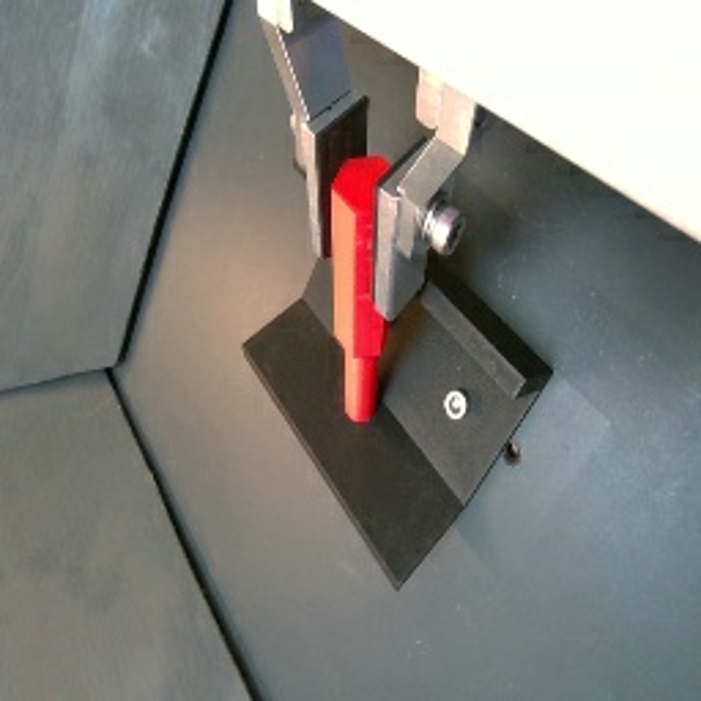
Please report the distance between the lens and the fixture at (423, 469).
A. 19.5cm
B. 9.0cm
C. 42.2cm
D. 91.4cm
A. 19.5cm
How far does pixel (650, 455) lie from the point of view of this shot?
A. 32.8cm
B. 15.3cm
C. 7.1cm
B. 15.3cm
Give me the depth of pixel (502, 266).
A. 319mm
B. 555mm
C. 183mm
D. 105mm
C. 183mm
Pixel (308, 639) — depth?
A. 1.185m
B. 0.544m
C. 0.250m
C. 0.250m
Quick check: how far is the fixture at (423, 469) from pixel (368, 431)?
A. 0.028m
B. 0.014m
A. 0.028m
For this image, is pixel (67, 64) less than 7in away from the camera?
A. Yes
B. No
B. No
